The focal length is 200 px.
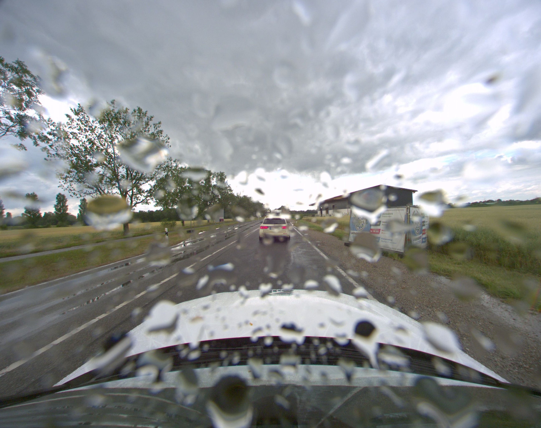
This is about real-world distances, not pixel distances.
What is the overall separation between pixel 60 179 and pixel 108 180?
3925 mm

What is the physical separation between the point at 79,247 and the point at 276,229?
13.9 m

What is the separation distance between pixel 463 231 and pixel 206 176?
152ft

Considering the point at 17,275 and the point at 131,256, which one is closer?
the point at 17,275

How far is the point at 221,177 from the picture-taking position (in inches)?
1950

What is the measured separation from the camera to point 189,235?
19.2 metres

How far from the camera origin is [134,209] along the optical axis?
2356 centimetres

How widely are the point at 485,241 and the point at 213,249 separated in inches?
398

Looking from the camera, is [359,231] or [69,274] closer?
[69,274]

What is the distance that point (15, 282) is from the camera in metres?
5.87

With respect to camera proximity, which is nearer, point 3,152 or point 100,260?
point 100,260

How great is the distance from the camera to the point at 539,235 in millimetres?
5892

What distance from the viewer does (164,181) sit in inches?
831

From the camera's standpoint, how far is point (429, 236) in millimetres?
8960

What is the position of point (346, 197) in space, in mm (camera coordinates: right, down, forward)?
(25470, -5165, 70822)

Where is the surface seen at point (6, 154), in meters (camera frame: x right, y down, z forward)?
(-15.18, -3.28, 11.50)

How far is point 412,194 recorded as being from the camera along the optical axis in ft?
225

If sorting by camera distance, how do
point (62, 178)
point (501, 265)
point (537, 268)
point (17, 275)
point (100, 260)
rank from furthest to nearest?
point (62, 178) > point (100, 260) > point (17, 275) > point (501, 265) > point (537, 268)

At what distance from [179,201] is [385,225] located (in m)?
35.5

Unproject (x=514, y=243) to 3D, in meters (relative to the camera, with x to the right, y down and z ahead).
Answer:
(7.19, 0.92, 6.05)

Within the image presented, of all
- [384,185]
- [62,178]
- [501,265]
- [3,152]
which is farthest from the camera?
[384,185]

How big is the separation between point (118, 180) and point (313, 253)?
22161 mm

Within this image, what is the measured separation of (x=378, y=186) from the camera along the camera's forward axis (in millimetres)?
69172
